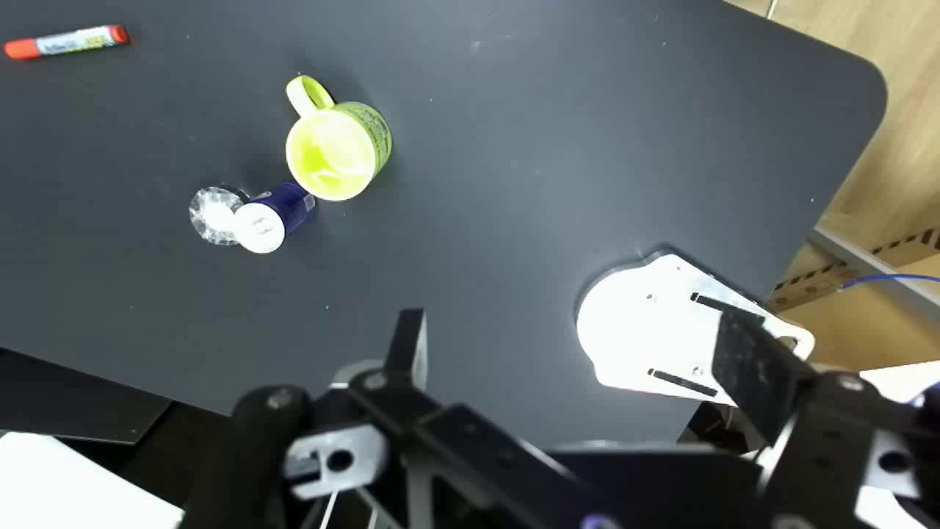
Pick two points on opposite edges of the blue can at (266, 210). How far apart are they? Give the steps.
True size ≈ 4.8 cm
Endpoints: (254, 198), (289, 233)
Apparent size = √((289 - 254)² + (233 - 198)²) = 49 px
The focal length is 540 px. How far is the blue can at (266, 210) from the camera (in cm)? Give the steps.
Depth = focal length × true size / apparent size = 540 × 4.8 / 49 = 52.9 cm
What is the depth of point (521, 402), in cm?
72.8
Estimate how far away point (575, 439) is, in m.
0.748
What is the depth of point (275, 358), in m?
0.721
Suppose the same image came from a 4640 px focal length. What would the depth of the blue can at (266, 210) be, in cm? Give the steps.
Depth = focal length × true size / apparent size = 4640 × 4.8 / 49 = 454.5 cm
